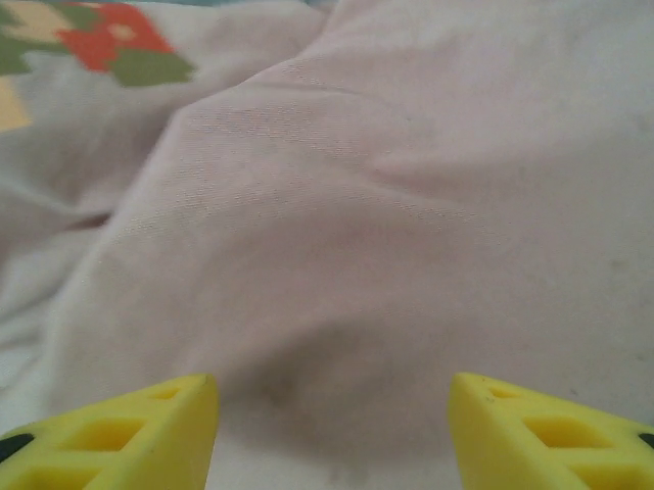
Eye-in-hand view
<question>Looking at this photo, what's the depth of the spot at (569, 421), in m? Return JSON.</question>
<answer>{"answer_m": 0.070}</answer>
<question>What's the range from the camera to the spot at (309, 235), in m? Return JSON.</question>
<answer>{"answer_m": 0.142}</answer>
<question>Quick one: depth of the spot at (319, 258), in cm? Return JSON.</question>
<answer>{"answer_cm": 14.1}</answer>
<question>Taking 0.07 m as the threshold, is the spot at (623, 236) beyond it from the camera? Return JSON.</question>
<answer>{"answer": true}</answer>
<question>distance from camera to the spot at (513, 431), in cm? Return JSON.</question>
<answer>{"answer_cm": 6.4}</answer>
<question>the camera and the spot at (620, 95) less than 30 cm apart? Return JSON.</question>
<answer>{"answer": true}</answer>
